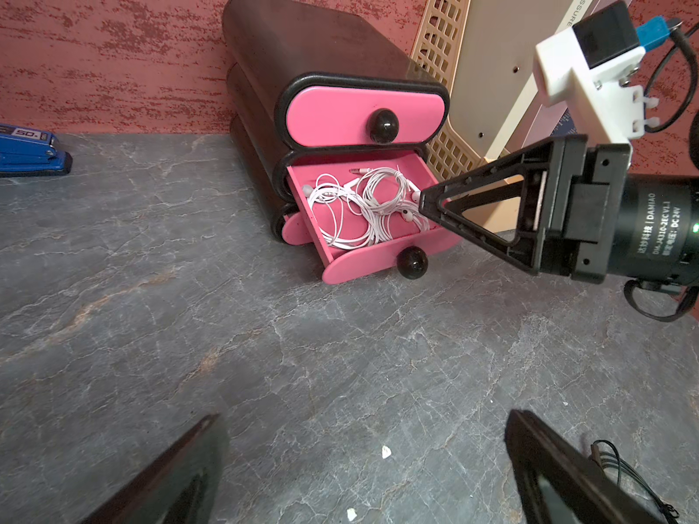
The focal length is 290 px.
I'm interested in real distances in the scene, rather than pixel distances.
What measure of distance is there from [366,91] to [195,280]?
9.42 inches

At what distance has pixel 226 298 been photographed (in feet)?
1.009

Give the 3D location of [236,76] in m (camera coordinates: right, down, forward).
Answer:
(-0.136, -0.212, 0.366)

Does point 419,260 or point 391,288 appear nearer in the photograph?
point 419,260

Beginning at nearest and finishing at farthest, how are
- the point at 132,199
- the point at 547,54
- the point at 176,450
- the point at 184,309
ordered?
the point at 176,450, the point at 547,54, the point at 184,309, the point at 132,199

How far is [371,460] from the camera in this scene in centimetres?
24.5

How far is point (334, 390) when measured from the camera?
0.273m

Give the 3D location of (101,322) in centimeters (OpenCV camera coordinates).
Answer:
(-21.3, 4.9, 26.8)

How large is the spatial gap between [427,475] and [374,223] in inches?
8.81

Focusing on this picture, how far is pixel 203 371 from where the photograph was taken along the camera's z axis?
26.1 cm

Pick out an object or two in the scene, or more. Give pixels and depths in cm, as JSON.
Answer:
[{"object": "top drawer", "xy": [359, 113], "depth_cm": 26.6}]

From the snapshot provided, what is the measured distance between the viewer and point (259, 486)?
0.220 meters

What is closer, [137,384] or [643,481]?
[137,384]

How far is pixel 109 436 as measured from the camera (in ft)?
0.728

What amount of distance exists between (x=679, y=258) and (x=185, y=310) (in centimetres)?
35.9

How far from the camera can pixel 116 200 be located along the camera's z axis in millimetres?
354

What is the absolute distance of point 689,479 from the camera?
0.289 meters

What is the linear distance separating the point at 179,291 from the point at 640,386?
0.552 meters
